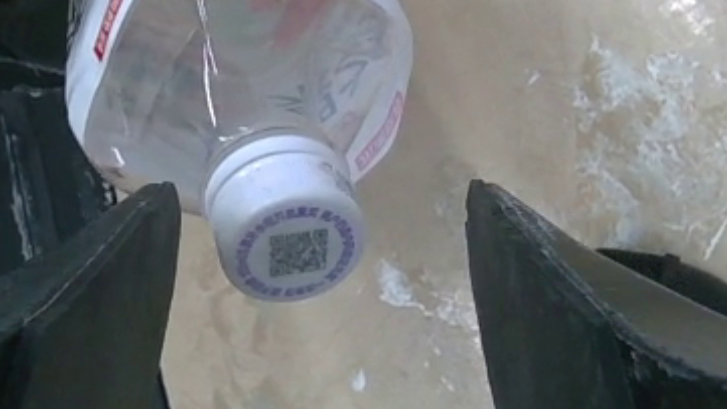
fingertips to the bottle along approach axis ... 3.8cm.
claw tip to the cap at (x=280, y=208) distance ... 0.7cm.
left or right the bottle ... Left.
